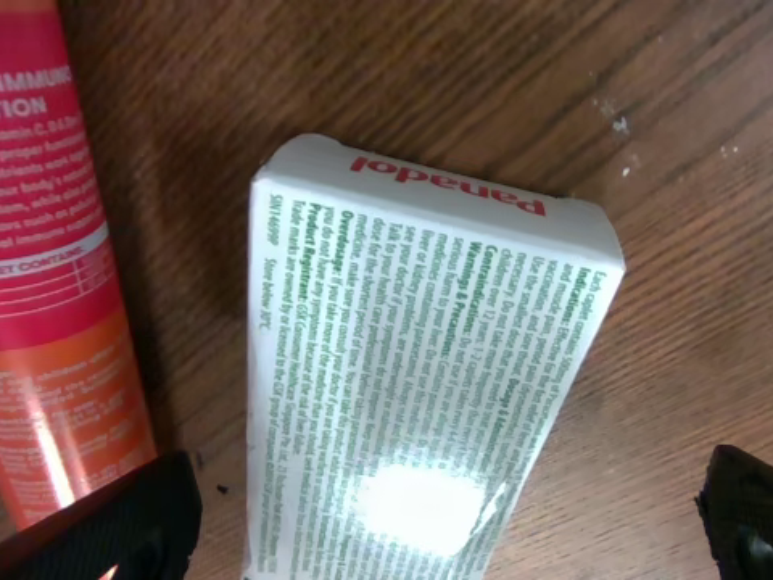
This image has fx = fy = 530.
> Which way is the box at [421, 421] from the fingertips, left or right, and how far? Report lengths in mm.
left: 5 millimeters
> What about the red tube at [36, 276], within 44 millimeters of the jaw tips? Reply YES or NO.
NO
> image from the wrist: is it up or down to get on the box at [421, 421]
up
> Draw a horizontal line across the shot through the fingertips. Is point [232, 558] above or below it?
below
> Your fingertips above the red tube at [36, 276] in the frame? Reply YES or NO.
NO
